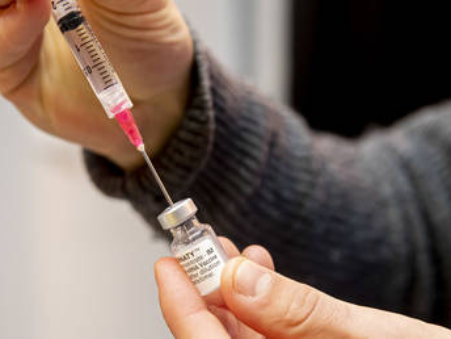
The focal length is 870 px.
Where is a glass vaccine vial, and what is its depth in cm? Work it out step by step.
Location: (194, 246)
Edges: (173, 204), (215, 288)
Size in the image = √((215 - 173)² + (288 - 204)²) = 94 px
Real size ≈ 3.1 cm
Depth = focal length × real size / size in the image = 870 × 3.1 / 94 = 28.7 cm
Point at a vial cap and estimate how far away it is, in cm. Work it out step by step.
Location: (177, 213)
Edges: (160, 224), (196, 205)
Size in the image = √((196 - 160)² + (224 - 205)²) = 41 px
Real size ≈ 1.3 cm
Depth = focal length × real size / size in the image = 870 × 1.3 / 41 = 27.6 cm
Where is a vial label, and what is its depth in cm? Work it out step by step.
Location: (202, 264)
Edges: (194, 245), (213, 289)
Size in the image = √((213 - 194)² + (289 - 245)²) = 48 px
Real size ≈ 1.6 cm
Depth = focal length × real size / size in the image = 870 × 1.6 / 48 = 29.0 cm
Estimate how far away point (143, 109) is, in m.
0.37
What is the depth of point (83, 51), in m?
0.31
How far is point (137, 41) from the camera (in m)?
0.33
